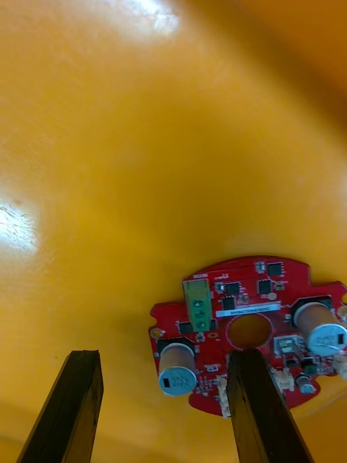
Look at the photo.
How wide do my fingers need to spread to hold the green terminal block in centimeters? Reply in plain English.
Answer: Approximately 1.0 cm.
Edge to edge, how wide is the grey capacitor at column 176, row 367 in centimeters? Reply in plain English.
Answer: Approximately 1.5 cm.
